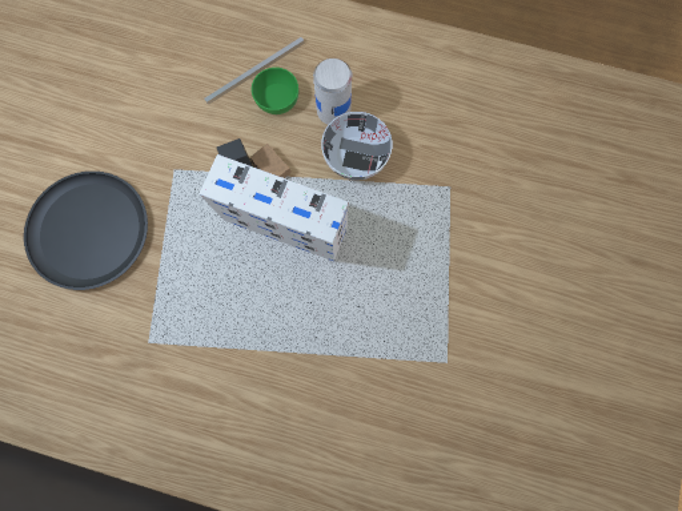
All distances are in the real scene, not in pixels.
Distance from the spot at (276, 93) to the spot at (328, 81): 16.8 cm
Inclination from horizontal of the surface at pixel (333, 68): 0 deg
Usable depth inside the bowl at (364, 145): 4.6 cm
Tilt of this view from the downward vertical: 11 deg
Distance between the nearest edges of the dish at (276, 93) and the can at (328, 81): 3.6 cm
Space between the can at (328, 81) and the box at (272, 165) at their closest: 11.3 cm
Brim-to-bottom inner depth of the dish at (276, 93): 3.4 cm
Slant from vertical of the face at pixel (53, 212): 89 deg
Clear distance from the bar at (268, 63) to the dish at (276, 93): 2.7 cm
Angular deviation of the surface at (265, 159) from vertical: 90 deg
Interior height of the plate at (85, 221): 1.3 cm
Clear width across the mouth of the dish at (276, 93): 8.5 cm
